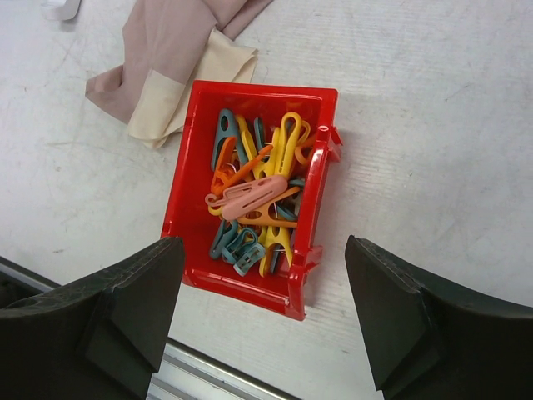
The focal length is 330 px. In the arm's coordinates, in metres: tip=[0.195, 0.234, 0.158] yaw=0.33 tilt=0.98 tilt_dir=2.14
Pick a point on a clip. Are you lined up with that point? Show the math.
Clip: at (271, 187)
Where the gripper would land if lowered straight down: (301, 234)
Error right in the image: about -0.030 m
Error up in the image: about 0.037 m
Image right, in the arm's axes = (cos(yaw), sin(yaw)) = (cos(0.33), sin(0.33)) = (0.946, 0.324)
Image up, in the arm's axes = (-sin(yaw), cos(yaw)) = (-0.324, 0.946)
Move = error right * image right + error up * image up = -0.030 * (0.946, 0.324) + 0.037 * (-0.324, 0.946) = (-0.040, 0.025) m
Target = tip + move = (0.195, 0.234) + (-0.040, 0.025) = (0.155, 0.259) m
Length of the move = sqrt((-0.040)^2 + 0.025^2) = 0.047 m
Lined up (within 0.02 m)? 0.047 >= 0.02, so no
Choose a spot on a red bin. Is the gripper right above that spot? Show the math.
Red bin: at (278, 292)
Where the gripper would land if lowered straight down: (301, 234)
Error right in the image: about -0.027 m
Error up in the image: about -0.049 m
Image right, in the arm's axes = (cos(yaw), sin(yaw)) = (cos(0.33), sin(0.33)) = (0.946, 0.324)
Image up, in the arm's axes = (-sin(yaw), cos(yaw)) = (-0.324, 0.946)
Move = error right * image right + error up * image up = -0.027 * (0.946, 0.324) + (-0.049) * (-0.324, 0.946) = (-0.010, -0.055) m
Target = tip + move = (0.195, 0.234) + (-0.010, -0.055) = (0.185, 0.179) m
Length of the move = sqrt((-0.010)^2 + (-0.055)^2) = 0.056 m
Lined up (within 0.02 m)? 0.056 >= 0.02, so no
